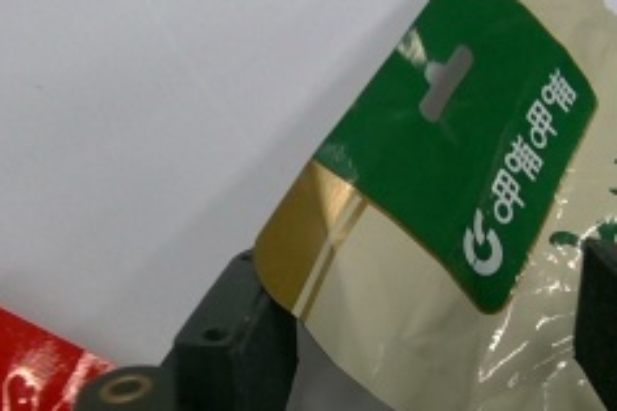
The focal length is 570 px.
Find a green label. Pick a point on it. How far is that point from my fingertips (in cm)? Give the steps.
Where the fingertips would meet: at (425, 287), depth: about 11.4 cm
Green label: at (451, 141), depth: about 11.6 cm
Forward = object depth - fingertip depth = 11.6 - 11.4 = 0.2 cm
Right of the fingertips: about 0.6 cm
Down from the fingertips: about -3.0 cm
Total distance = sqrt(forward^2 + right^2 + down^2) = sqrt(0.2^2 + 0.6^2 + (-3.0)^2) = 3.1 cm
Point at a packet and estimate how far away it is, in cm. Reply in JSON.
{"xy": [532, 136], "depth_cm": 13.1}
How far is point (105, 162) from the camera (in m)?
0.13
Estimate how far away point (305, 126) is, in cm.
13.5
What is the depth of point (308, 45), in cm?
14.5
